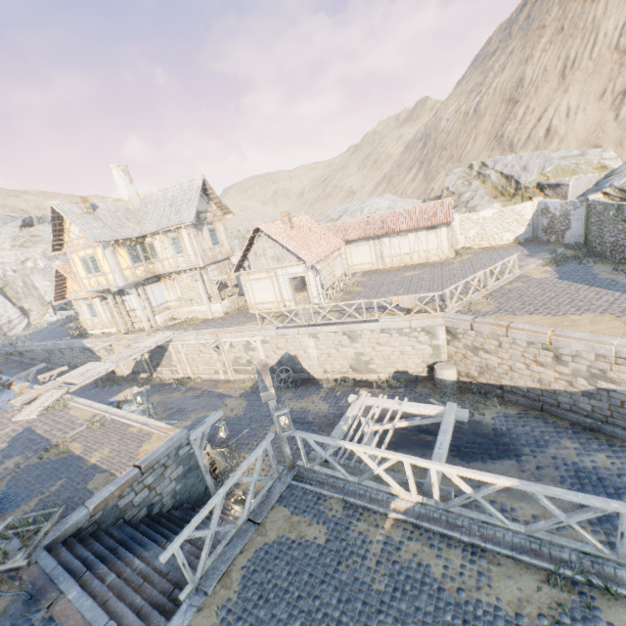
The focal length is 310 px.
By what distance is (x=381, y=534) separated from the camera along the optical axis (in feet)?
19.0

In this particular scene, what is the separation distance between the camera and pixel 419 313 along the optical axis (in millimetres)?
15734

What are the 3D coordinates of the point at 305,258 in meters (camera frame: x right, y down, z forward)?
(-0.44, -3.28, 18.91)

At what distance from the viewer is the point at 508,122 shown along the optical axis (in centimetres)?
5000

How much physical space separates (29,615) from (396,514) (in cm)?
705

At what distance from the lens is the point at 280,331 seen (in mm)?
18016

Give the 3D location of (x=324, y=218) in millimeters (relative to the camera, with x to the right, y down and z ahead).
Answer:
(1521, -12760, 42312)

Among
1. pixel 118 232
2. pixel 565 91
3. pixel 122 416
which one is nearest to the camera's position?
pixel 122 416

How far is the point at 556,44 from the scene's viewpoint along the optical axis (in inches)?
1967

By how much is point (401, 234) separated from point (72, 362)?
30133mm

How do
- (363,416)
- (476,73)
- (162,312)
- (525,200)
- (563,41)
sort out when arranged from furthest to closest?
(476,73) > (563,41) > (525,200) > (162,312) > (363,416)

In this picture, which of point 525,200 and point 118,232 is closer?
point 118,232

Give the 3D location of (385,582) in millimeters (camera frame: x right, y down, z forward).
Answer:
(1178, 4355, 5059)

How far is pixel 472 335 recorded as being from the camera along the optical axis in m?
13.6

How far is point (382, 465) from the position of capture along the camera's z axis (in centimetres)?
620

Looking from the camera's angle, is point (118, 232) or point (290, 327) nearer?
point (290, 327)

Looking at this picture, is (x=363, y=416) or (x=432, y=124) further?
(x=432, y=124)

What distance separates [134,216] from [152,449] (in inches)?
789

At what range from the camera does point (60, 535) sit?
7.51 meters

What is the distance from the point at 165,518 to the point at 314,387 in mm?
9484

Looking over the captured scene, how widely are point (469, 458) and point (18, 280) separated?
65734 millimetres

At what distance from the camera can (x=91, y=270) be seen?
22.0 m

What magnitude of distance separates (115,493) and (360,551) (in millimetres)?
6934
